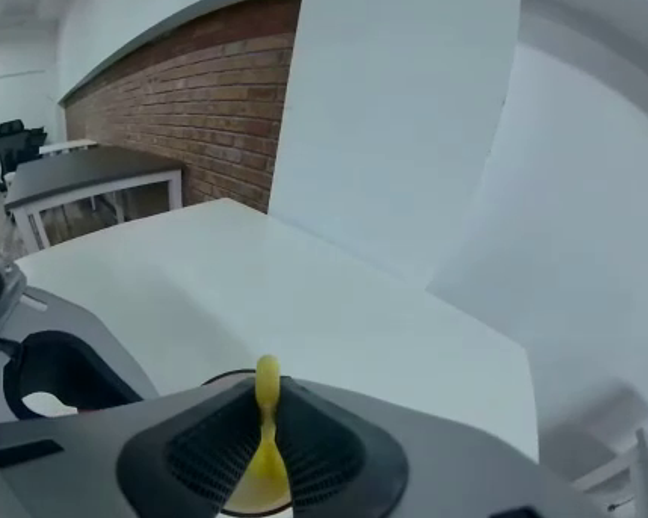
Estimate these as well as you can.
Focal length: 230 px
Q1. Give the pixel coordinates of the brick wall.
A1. (x=194, y=91)

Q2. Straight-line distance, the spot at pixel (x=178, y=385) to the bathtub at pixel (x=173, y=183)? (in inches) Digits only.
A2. No bathtub in this image

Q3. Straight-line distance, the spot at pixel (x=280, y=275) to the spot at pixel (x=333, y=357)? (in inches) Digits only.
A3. 6.2

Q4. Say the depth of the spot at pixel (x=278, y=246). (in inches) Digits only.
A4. 16.9

